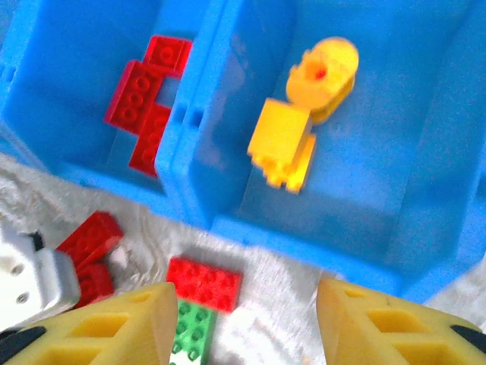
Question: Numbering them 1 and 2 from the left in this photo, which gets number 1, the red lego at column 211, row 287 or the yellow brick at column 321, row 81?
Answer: the red lego

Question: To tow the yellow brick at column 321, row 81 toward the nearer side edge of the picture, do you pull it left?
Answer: no

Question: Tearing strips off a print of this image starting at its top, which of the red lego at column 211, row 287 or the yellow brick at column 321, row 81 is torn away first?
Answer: the yellow brick

